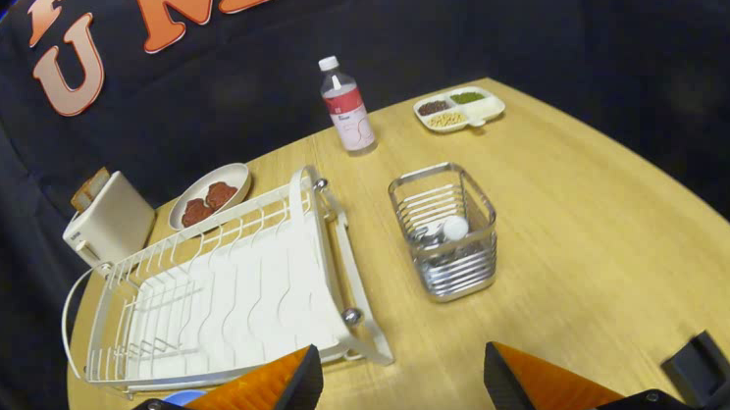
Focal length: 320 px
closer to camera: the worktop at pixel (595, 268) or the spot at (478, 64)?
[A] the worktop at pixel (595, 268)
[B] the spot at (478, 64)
[A] the worktop at pixel (595, 268)
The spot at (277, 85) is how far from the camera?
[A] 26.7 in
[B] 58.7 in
[A] 26.7 in
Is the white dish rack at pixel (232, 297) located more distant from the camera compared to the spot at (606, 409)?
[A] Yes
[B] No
[A] Yes
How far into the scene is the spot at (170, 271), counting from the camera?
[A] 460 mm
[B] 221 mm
[A] 460 mm
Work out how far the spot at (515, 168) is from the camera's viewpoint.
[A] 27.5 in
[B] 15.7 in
[B] 15.7 in
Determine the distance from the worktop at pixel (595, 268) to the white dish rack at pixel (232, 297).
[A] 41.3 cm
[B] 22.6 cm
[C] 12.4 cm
[A] 41.3 cm
